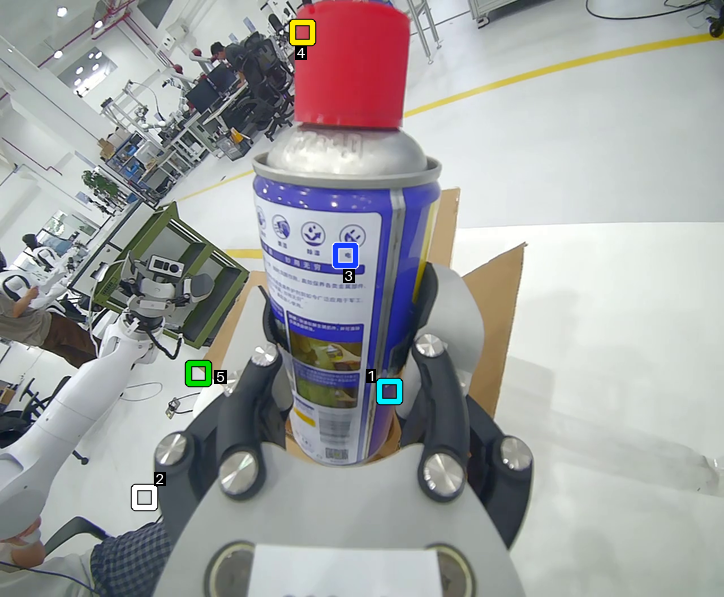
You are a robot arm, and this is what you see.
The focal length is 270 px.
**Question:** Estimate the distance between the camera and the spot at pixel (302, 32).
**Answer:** The spot at pixel (302, 32) appears at a camera distance of 7 centimeters.

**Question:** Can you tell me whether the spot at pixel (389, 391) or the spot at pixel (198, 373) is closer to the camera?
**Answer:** Comparing the spot at pixel (389, 391) with the spot at pixel (198, 373), the nearer to the camera is the spot at pixel (389, 391).

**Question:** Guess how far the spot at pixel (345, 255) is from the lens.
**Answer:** The depth at the spot at pixel (345, 255) is 7 centimeters.

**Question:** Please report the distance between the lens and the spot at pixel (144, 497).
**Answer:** The range from the camera to the spot at pixel (144, 497) is 146 centimeters.

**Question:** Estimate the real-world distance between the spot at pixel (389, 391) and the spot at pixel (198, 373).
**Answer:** Measured point to point, the spot at pixel (389, 391) and the spot at pixel (198, 373) are 211 centimeters apart.

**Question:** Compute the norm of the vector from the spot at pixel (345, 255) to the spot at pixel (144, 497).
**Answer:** The Euclidean distance from the spot at pixel (345, 255) to the spot at pixel (144, 497) measures 220 centimeters.

